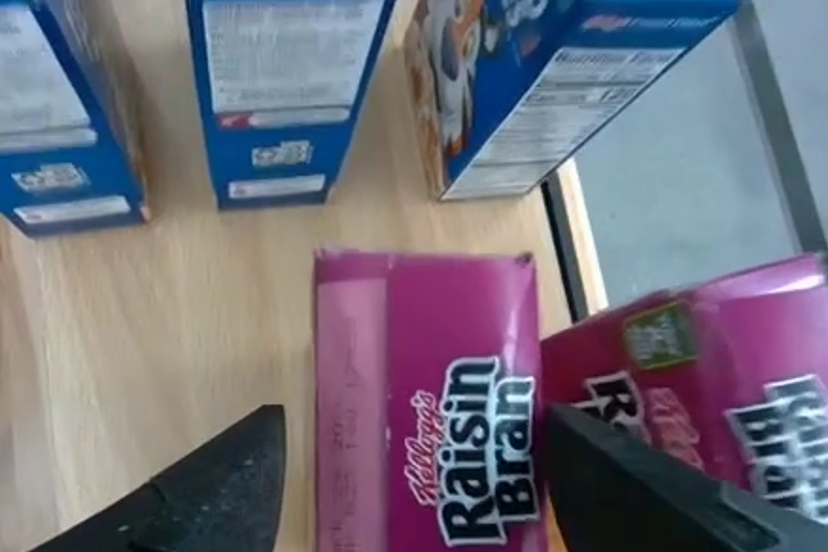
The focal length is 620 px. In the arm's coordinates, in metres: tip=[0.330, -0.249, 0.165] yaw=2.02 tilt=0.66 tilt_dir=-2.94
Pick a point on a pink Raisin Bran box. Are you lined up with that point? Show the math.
Pink Raisin Bran box: at (430, 450)
Going straight down, the gripper lands at: (429, 438)
Offset right in the image ≈ -0.002 m
Offset up in the image ≈ -0.004 m
Image right, in the arm's axes = (cos(yaw), sin(yaw)) = (cos(2.02), sin(2.02)) = (-0.434, 0.901)
Image up, in the arm's axes = (-sin(yaw), cos(yaw)) = (-0.901, -0.434)
Move = offset right × image right + offset up × image up = -0.002 × (-0.434, 0.901) + (-0.004) × (-0.901, -0.434) = (0.004, 0.000) m
New position = tip + move = (0.330, -0.249) + (0.004, 0.000) = (0.334, -0.249) m
Distance to move = √(0.004² + 0.000²) = 0.004 m
Lined up (within 0.02 m)? 0.004 < 0.02, so yes
